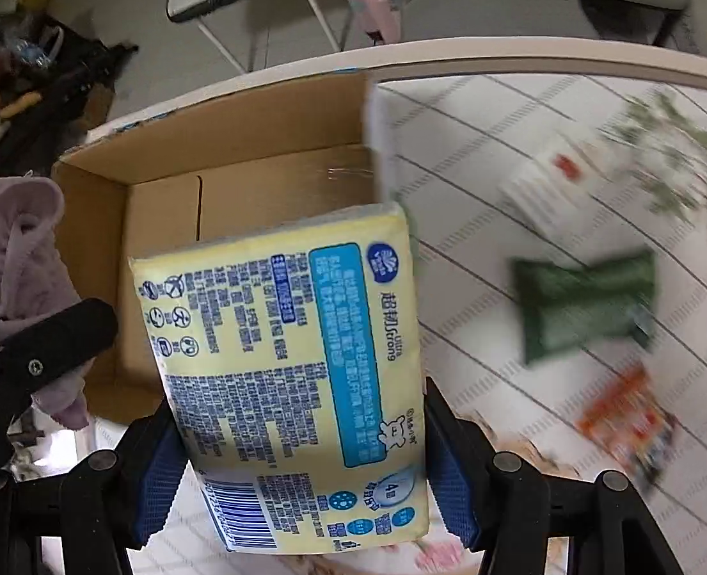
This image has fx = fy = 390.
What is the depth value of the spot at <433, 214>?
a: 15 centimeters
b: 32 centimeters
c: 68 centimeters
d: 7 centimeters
b
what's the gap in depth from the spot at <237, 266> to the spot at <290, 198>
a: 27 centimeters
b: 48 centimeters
a
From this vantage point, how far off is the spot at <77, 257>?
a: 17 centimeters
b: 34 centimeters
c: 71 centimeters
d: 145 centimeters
b
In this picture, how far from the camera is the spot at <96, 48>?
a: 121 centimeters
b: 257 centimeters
a
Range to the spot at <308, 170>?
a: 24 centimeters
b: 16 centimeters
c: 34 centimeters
c
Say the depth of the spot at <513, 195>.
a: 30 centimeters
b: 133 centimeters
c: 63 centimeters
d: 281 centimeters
a
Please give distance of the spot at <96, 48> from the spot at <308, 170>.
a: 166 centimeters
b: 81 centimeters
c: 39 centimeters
a
